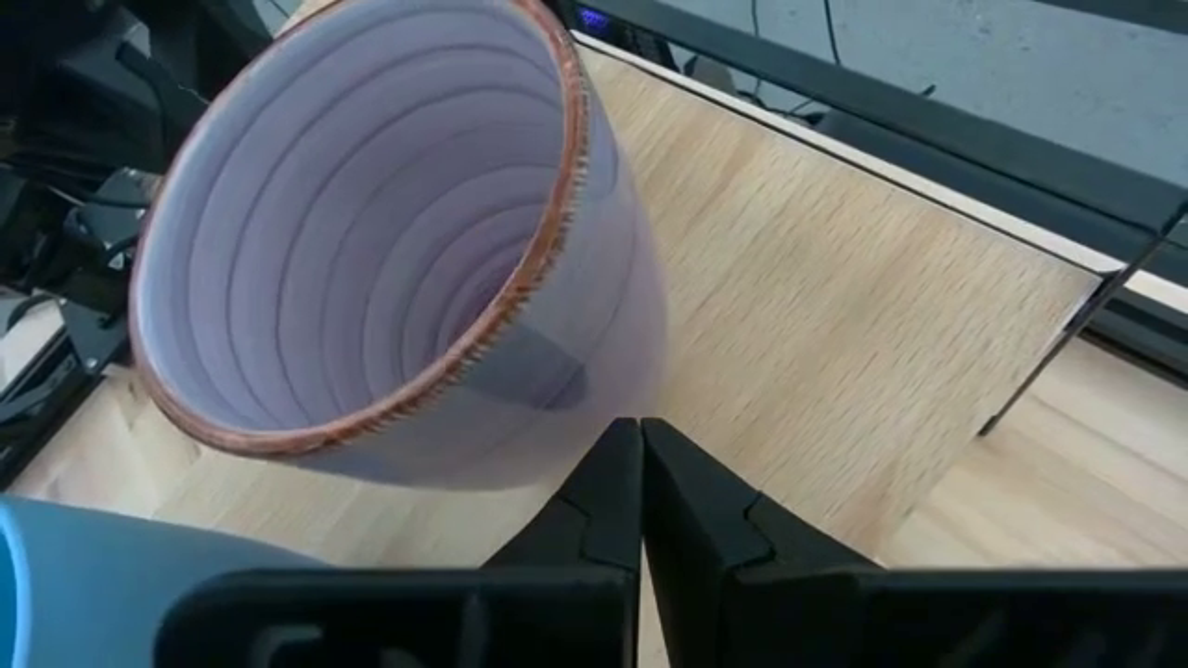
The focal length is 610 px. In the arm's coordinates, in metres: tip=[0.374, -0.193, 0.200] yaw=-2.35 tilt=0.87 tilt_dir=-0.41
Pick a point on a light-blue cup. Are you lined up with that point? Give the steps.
Light-blue cup: at (101, 566)
Spot straight below the gripper: (720, 497)
Gap right in the picture ≈ -0.086 m
Gap up in the picture ≈ -0.021 m
Picture right, in the arm's axes = (cos(yaw), sin(yaw)) = (cos(-2.35), sin(-2.35)) = (-0.703, -0.711)
Picture up, in the arm's axes = (-sin(yaw), cos(yaw)) = (0.711, -0.703)
Move = gap right · picture right + gap up · picture up = -0.086 · (-0.703, -0.711) + (-0.021) · (0.711, -0.703) = (0.046, 0.076) m
Target = tip + move = (0.374, -0.193) + (0.046, 0.076) = (0.420, -0.117) m
Length of the move = √(0.046² + 0.076²) = 0.089 m
Lined up (within 0.02 m)? 0.089 ≥ 0.02, so no
